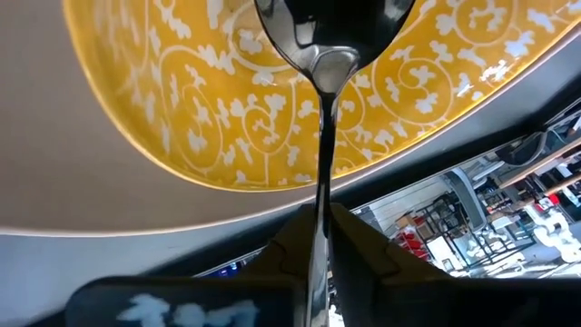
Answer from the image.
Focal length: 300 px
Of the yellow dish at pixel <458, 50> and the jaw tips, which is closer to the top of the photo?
The yellow dish at pixel <458, 50>

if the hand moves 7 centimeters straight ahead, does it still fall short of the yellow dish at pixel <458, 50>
No

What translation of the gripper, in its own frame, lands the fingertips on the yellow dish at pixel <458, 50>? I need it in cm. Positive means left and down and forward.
(-6.8, -5.8, 5.1)

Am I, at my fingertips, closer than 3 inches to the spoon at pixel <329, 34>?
Yes

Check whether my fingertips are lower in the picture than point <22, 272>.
No

